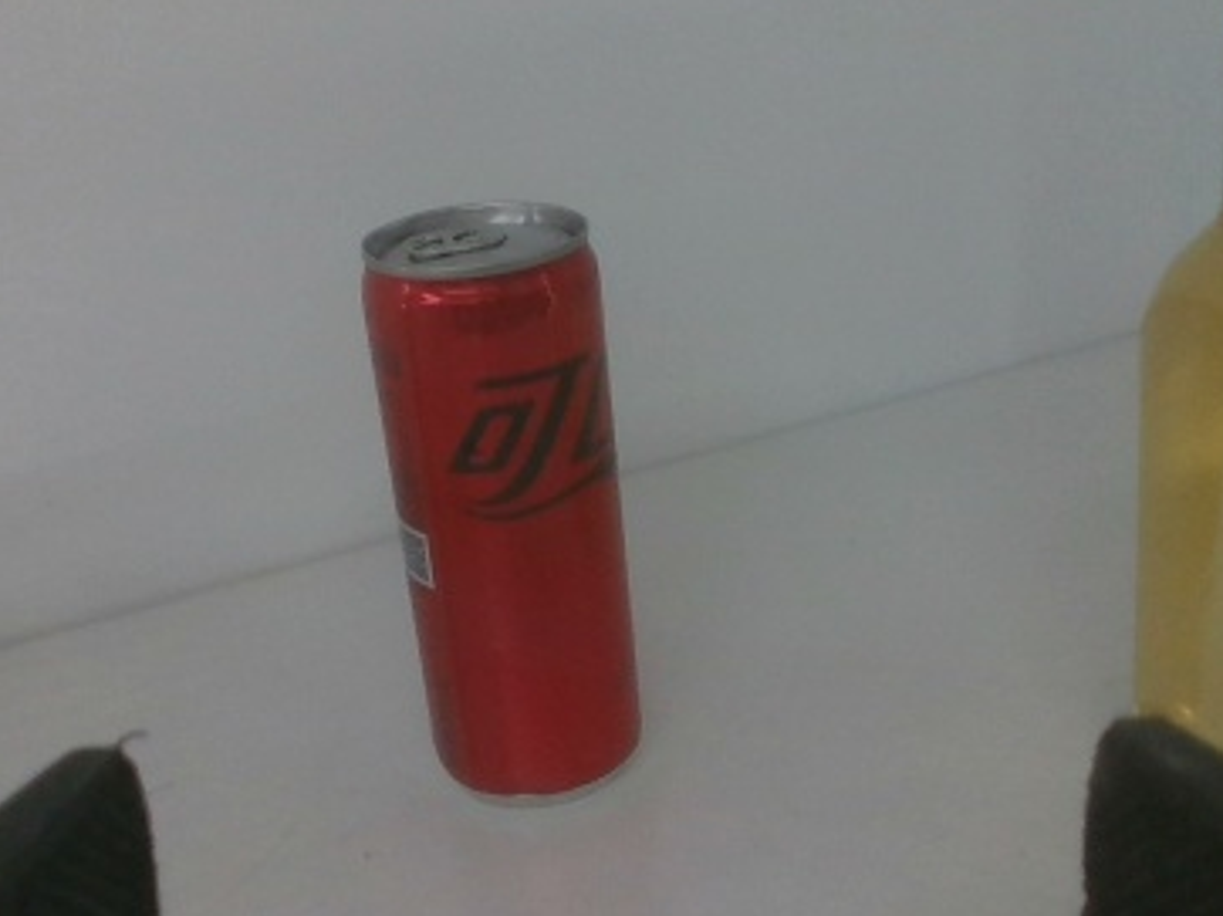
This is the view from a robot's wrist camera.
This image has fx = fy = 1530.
The span of the red can @ column 478, row 285 from edge to edge is 5.4 centimeters.
Taking its longest dimension, the red can @ column 478, row 285 measures about 15.5 centimeters.
